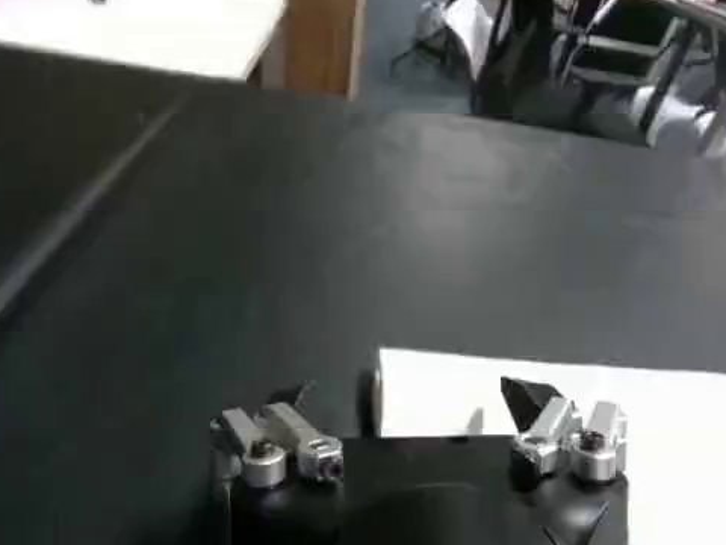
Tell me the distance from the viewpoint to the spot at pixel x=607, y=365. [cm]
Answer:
27.8cm
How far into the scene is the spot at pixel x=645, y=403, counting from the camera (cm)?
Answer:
24.4cm
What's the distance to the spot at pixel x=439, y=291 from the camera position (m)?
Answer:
0.312m
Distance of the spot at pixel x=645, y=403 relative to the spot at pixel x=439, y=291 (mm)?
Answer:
128mm
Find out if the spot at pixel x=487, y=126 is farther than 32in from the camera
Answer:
No
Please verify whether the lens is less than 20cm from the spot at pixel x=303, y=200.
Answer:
No
